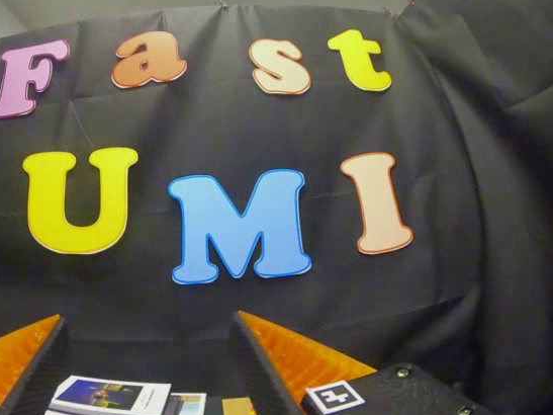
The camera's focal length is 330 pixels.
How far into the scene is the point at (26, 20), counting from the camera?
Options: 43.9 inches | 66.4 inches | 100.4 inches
66.4 inches
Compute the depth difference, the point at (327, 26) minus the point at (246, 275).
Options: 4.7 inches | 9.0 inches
9.0 inches
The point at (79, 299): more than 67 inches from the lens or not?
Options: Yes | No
No
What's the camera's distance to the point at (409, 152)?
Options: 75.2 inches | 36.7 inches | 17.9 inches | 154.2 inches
36.7 inches
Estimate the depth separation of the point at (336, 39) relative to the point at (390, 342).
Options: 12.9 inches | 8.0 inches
8.0 inches
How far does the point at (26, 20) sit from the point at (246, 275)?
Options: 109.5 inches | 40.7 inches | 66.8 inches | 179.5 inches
109.5 inches
